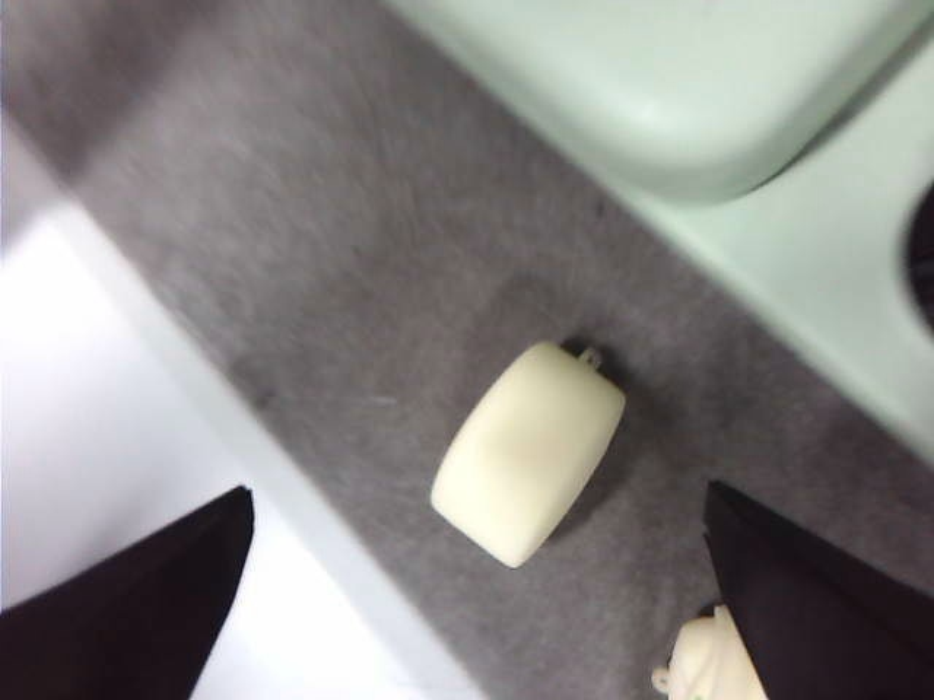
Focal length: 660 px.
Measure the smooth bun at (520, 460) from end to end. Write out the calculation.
Physical size ≈ 7.0 cm
Opposite edges: (466, 536), (596, 355)
Size in pixels = sqrt((596 - 466)^2 + (536 - 355)^2) = 223 px
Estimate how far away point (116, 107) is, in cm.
27.4
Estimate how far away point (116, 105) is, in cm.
27.4
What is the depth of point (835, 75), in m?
0.120
